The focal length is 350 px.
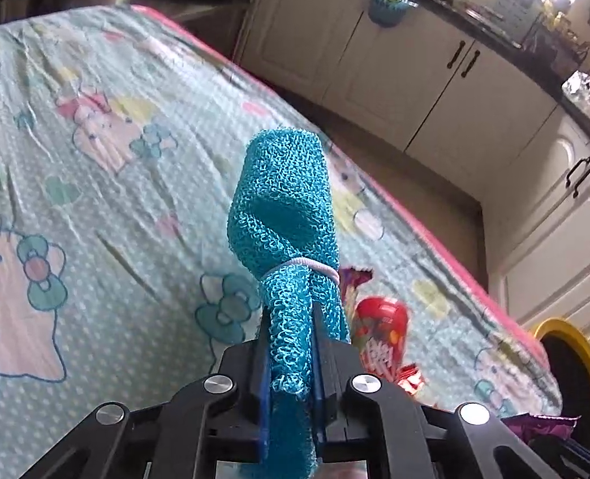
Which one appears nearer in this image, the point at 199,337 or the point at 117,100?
the point at 199,337

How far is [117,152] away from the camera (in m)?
0.23

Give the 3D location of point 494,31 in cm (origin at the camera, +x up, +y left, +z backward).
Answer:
(82.7, -80.3, -104.3)

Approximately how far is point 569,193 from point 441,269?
89.2 centimetres

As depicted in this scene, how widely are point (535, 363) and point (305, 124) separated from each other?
1.055ft

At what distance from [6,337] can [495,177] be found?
1577mm

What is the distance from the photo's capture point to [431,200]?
1.43 meters

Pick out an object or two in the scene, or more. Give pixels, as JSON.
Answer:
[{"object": "blue-green knitted mesh cloth", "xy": [281, 237]}, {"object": "thin white band", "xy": [316, 266]}]

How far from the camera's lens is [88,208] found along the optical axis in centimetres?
19.2

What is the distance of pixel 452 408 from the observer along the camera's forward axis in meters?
0.20

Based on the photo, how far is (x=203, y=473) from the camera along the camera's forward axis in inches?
2.11

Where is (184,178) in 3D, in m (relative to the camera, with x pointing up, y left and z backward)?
(0.043, 0.077, -0.232)

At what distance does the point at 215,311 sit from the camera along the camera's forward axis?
0.19 metres

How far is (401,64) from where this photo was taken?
3.835 feet

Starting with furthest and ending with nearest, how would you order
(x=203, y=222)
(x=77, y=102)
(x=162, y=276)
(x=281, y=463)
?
1. (x=77, y=102)
2. (x=203, y=222)
3. (x=162, y=276)
4. (x=281, y=463)

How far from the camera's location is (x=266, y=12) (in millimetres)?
1203

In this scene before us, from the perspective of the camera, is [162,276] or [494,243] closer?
[162,276]

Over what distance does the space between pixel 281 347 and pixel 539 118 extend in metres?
1.45
